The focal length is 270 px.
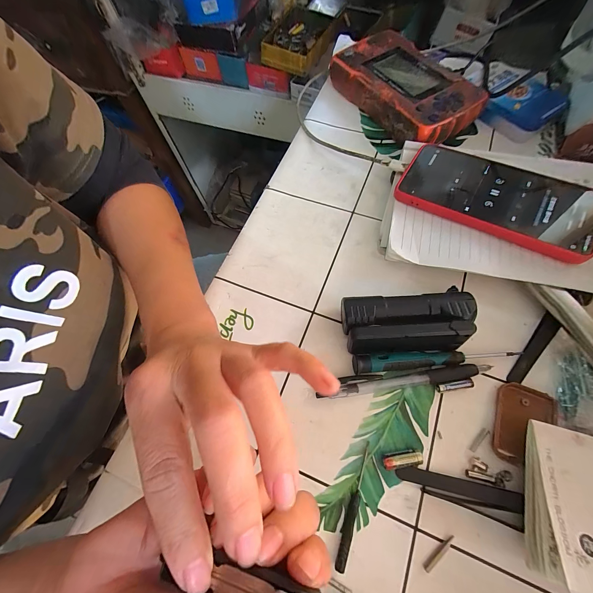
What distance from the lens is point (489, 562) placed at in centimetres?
17.4

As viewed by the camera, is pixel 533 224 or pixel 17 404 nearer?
pixel 17 404

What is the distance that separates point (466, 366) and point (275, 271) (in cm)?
18.4

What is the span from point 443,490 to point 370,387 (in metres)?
0.08

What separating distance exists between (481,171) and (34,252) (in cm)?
36.0

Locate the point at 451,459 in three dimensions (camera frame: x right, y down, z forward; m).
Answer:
(0.113, 0.120, 0.195)

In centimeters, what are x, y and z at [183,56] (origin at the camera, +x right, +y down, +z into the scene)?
(-25.1, -53.2, 58.9)

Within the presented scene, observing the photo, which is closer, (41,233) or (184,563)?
(184,563)

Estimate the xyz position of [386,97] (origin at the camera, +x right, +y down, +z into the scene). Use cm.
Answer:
(10.0, -22.3, 29.8)

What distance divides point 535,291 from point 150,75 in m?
0.85

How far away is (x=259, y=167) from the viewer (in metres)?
1.02

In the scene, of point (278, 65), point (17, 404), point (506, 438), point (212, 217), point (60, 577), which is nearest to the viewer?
point (60, 577)

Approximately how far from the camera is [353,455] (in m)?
0.20

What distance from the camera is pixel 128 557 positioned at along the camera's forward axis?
0.393ft

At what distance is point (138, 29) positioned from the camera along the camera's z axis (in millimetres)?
567

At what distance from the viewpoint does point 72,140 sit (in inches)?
7.68

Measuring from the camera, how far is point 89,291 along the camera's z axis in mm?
192

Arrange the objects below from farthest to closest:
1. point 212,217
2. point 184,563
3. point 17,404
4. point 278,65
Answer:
1. point 212,217
2. point 278,65
3. point 17,404
4. point 184,563

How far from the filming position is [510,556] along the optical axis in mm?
173

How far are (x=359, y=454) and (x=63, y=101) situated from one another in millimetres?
335

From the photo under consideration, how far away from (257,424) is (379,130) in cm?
35.4

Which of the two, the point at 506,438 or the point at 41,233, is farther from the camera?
the point at 506,438

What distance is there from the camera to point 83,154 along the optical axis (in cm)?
20.5
